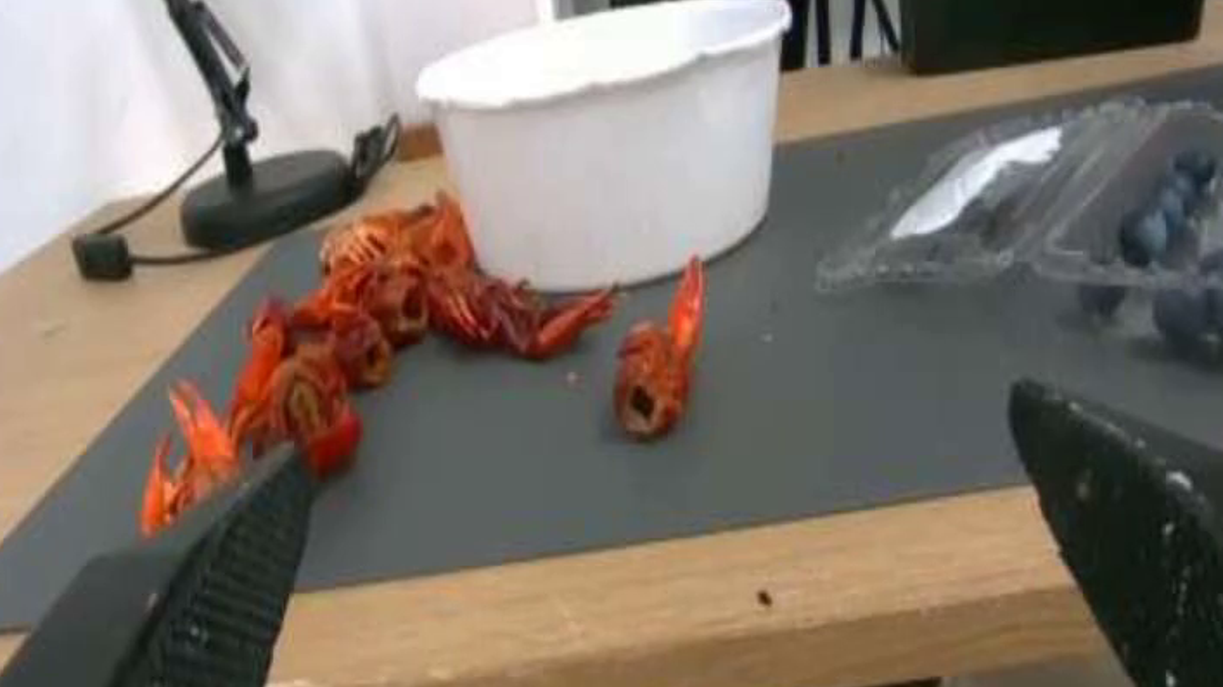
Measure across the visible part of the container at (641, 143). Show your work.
True size ≈ 17.9 cm
Endpoints: (454, 180), (773, 117)
Size in the image = √((773 − 454)² + (180 − 117)²) = 325 px
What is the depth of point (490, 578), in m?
0.289
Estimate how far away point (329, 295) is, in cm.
44.4
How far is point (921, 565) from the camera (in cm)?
25.6
